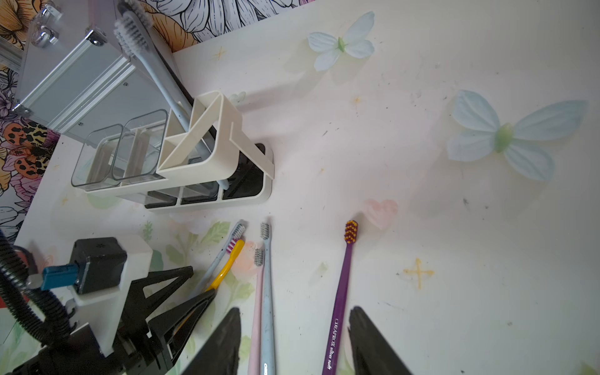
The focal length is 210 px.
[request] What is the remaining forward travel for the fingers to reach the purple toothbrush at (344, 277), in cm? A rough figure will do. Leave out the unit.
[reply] 10
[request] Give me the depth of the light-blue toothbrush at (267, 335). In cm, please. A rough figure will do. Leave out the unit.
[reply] 24
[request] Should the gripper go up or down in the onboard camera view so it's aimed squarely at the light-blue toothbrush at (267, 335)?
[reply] down
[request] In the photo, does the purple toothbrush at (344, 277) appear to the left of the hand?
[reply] No
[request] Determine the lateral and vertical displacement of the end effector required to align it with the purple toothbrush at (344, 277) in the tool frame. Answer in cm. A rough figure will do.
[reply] 5 to the right, 9 down
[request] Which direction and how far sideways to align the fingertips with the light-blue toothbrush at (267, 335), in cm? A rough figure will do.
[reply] 3 to the left
